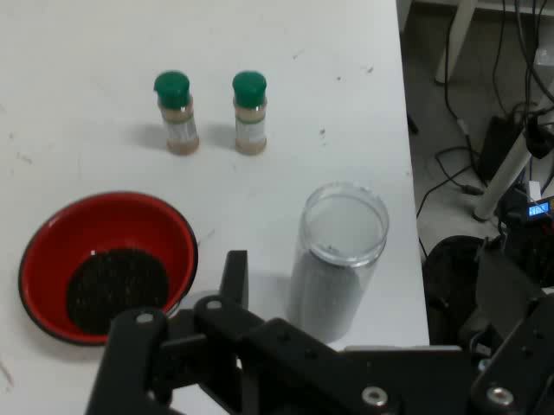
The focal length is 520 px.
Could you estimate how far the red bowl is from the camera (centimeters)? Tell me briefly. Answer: The red bowl lies at roughly 52.6 centimetres from the camera.
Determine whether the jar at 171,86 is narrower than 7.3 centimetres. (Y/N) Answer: Y.
